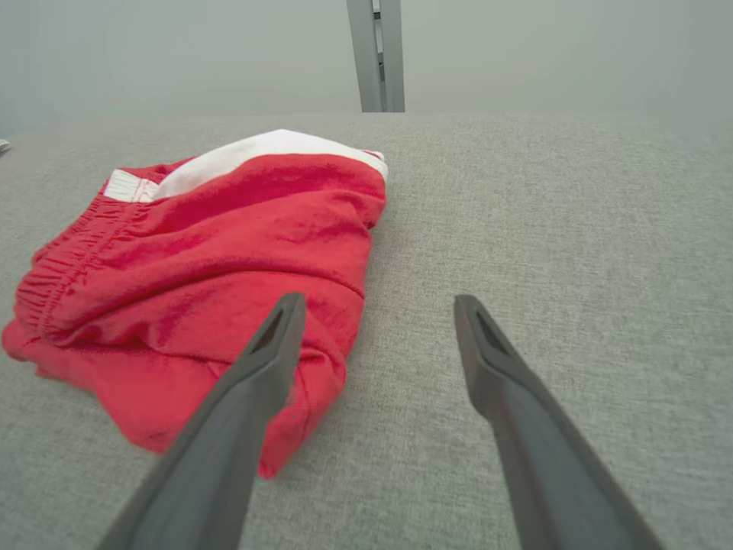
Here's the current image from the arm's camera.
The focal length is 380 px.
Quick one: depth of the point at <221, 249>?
approximately 0.146 meters
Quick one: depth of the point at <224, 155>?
approximately 0.185 meters
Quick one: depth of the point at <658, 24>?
approximately 0.479 meters
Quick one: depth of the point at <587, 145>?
approximately 0.267 meters
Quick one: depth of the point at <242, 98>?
approximately 0.700 meters
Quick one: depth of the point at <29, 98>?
approximately 0.808 meters
